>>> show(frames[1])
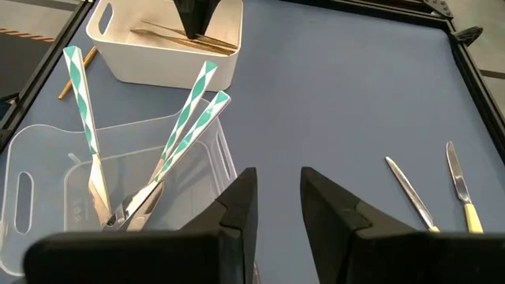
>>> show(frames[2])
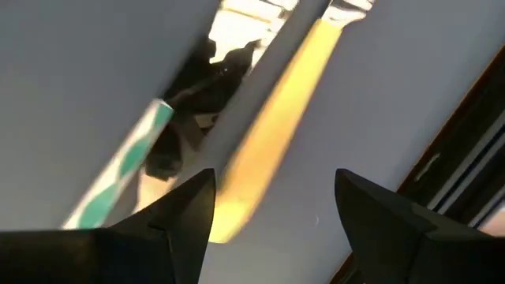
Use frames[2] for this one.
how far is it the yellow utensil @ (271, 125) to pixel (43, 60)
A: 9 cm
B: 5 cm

A

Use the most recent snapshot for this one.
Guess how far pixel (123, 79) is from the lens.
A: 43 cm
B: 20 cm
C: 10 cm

C

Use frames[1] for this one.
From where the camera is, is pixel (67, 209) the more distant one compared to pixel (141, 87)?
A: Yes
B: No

B

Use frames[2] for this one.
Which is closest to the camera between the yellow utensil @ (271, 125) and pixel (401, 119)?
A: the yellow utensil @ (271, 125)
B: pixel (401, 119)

A

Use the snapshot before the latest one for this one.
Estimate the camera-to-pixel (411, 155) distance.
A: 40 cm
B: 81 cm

A

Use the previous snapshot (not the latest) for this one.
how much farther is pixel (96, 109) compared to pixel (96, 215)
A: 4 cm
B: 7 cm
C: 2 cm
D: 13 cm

B

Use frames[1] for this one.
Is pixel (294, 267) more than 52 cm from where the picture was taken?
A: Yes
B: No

B

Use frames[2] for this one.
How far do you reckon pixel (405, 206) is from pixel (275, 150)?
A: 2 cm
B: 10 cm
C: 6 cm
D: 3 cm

C

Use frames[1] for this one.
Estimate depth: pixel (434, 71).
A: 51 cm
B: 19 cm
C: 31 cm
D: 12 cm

A

